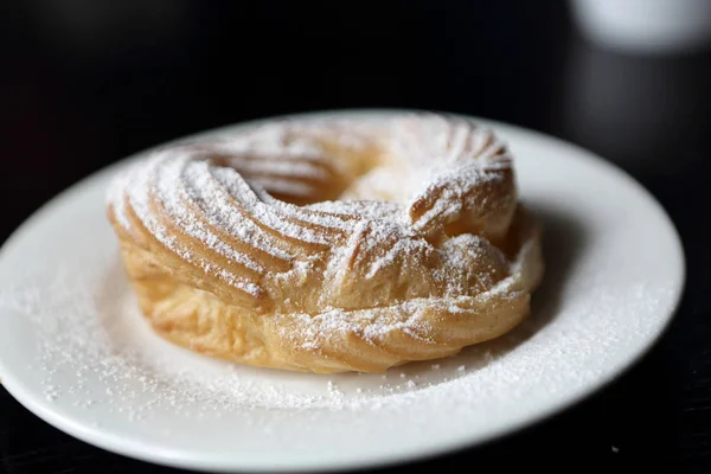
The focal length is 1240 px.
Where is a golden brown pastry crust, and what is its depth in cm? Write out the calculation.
Location: (325, 254)
Endpoints: (122, 243), (538, 239)
Span in the image = sqrt((538 - 122)^2 + (243 - 239)^2) = 416 px
Actual span ≈ 9.0 cm
Depth = focal length * actual span / span in the image = 1240 * 9.0 / 416 = 26.8 cm
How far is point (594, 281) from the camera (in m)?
0.275
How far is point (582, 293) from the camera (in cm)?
27.3
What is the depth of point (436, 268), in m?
0.263
